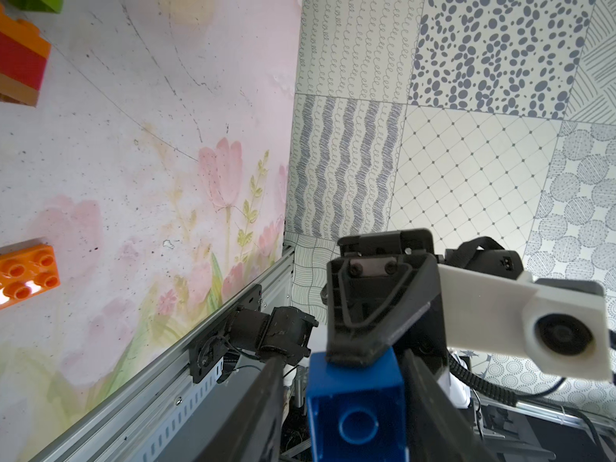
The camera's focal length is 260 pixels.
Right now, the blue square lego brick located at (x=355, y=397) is 0.015 meters from the gripper tips.
